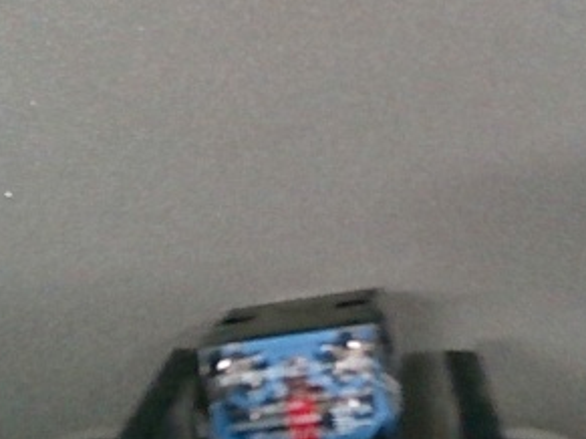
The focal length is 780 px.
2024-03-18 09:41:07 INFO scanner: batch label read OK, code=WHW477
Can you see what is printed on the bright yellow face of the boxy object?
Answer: The face isn't yellow; it's mostly blue
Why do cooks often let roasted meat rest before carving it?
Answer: Resting helps the meat hold on to its juices when it is cut.
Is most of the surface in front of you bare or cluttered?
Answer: Mostly bare
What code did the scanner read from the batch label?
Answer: WHW477
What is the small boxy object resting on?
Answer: A plain grey surface
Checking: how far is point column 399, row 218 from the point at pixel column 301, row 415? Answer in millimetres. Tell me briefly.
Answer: About 46 millimetres.
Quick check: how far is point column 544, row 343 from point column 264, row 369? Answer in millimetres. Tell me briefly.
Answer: Estimated: 63 millimetres.
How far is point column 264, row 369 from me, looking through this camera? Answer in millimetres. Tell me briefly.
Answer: The camera is 146 millimetres from point column 264, row 369.
